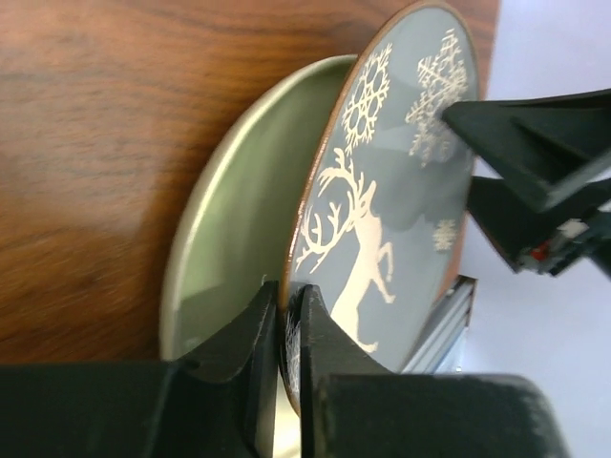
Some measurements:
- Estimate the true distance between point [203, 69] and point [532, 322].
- About 50.7 cm
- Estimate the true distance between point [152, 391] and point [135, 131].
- About 9.4 cm
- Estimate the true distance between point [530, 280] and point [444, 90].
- About 35.3 cm
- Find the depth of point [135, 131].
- About 10.6 cm
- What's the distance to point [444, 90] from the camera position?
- About 20.1 cm
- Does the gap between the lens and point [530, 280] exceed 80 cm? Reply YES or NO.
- NO
